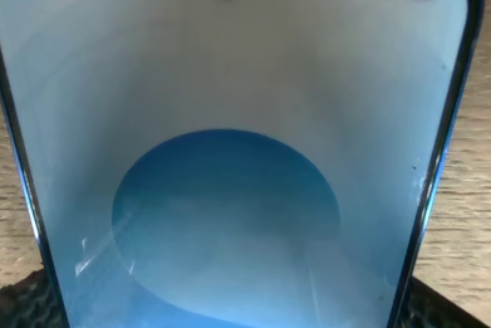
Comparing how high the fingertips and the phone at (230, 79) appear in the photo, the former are lower.
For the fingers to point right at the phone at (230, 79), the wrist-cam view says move up.
